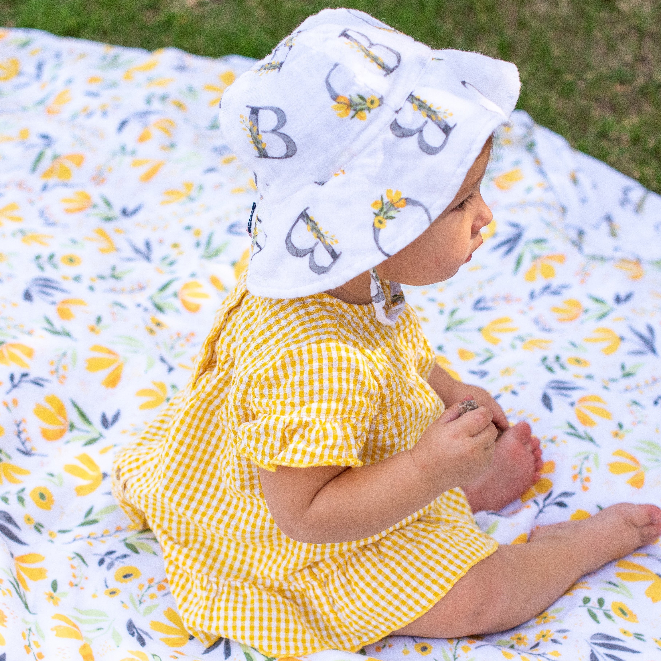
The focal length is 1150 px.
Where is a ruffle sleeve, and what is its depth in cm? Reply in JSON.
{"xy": [311, 408], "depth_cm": 88.7}
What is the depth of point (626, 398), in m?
1.261
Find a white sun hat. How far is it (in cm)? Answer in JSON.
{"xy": [354, 146], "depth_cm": 86.3}
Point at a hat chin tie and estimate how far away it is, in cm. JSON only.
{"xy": [386, 299], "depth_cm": 99.6}
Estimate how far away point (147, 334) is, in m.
1.340
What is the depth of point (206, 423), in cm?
100.7
